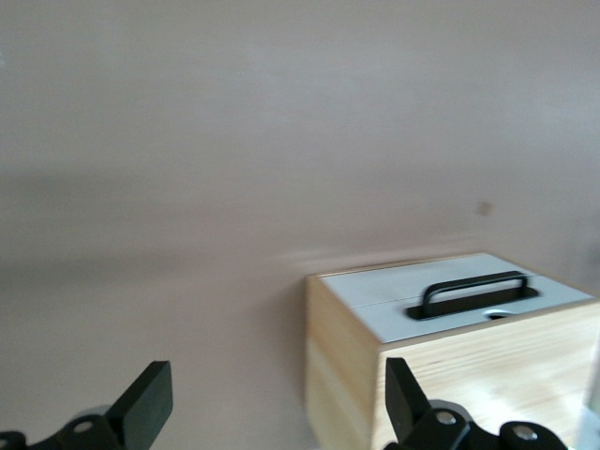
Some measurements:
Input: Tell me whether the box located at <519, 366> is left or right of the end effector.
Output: Right
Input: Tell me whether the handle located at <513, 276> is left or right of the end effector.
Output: Right
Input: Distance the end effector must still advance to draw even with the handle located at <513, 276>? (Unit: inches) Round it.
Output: 11 in
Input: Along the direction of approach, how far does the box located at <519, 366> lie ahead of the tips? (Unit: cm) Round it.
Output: 26 cm
